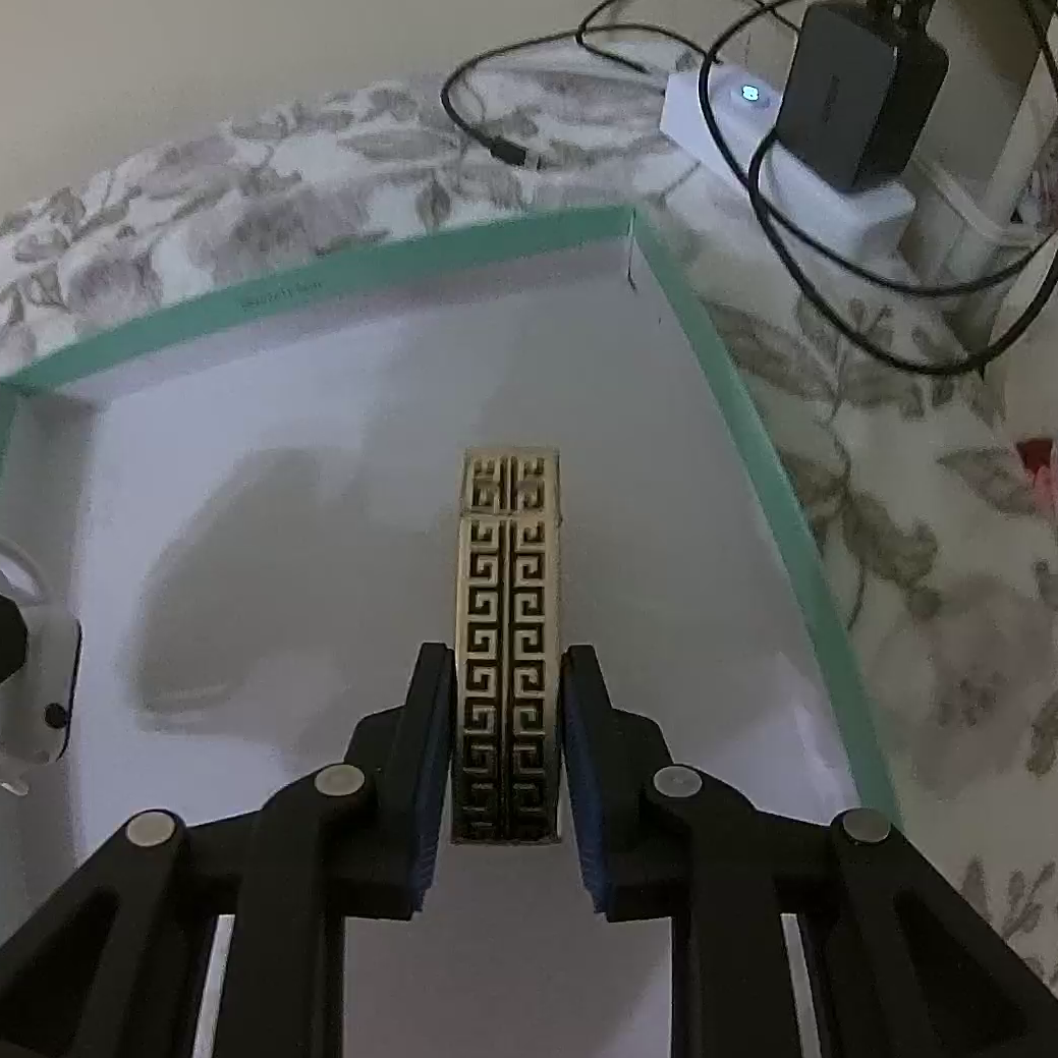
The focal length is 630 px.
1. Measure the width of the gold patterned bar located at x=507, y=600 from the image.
1.9 centimetres, roughly.
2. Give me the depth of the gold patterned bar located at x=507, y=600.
11.6 centimetres, roughly.
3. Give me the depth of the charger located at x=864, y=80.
The charger located at x=864, y=80 sits about 14.3 centimetres away.
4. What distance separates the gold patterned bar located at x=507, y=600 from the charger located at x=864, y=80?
I'd say 19.4 centimetres.
